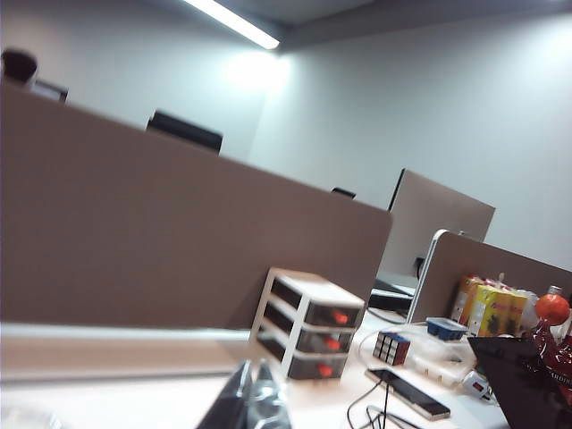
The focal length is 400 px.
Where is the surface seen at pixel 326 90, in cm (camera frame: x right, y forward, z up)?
(34.5, 424.4, 130.7)

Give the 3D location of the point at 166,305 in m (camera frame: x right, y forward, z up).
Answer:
(-0.225, 0.721, -0.159)

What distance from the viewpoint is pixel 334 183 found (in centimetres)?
377.9

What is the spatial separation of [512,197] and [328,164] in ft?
5.855

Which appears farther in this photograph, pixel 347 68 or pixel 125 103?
pixel 125 103

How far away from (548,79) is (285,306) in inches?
101.39

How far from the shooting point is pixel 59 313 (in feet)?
2.061

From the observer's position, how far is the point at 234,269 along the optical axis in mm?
777

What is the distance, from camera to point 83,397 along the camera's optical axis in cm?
50.8

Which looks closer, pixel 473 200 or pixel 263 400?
pixel 263 400

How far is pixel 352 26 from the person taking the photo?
13.750ft

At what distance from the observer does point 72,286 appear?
62.9 cm

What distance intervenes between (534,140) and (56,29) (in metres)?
4.285

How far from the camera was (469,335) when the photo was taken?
1077mm

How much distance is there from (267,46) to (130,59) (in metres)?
1.660

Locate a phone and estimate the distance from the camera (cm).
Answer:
(407, 393), 78.9 cm

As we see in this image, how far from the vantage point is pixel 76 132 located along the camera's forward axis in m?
0.579

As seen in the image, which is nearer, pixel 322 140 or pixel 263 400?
pixel 263 400
